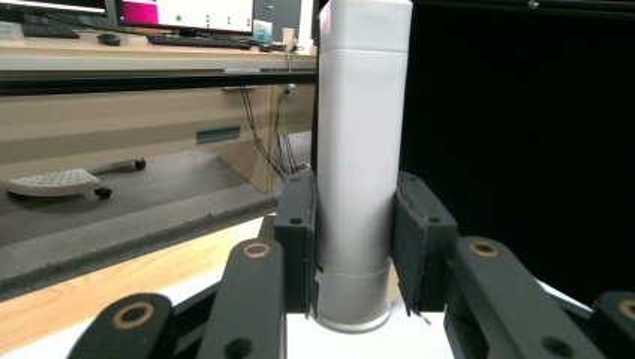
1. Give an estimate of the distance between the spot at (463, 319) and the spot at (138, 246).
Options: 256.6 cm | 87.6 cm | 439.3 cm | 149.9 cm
149.9 cm
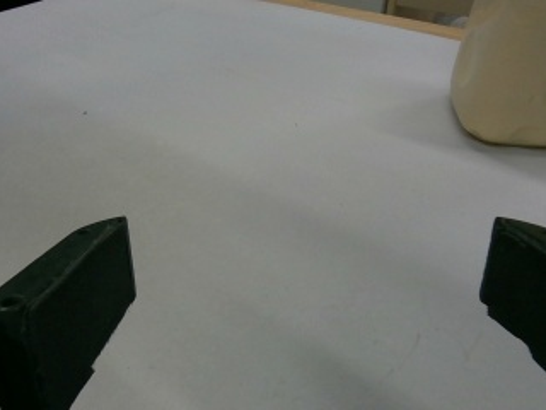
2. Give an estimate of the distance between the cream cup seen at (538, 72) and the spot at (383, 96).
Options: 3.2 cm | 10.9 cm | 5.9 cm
10.9 cm
